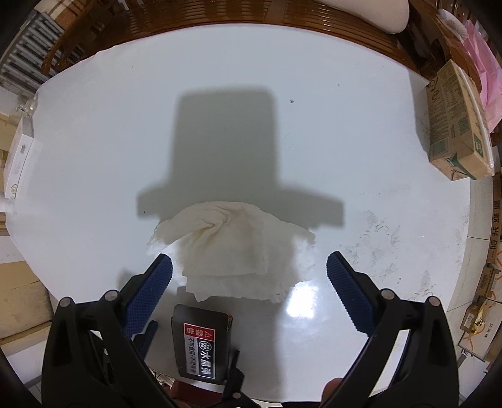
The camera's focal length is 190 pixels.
Would a ruler show the crumpled tissue at [232, 248] as wider than 20 cm? (Y/N)
N
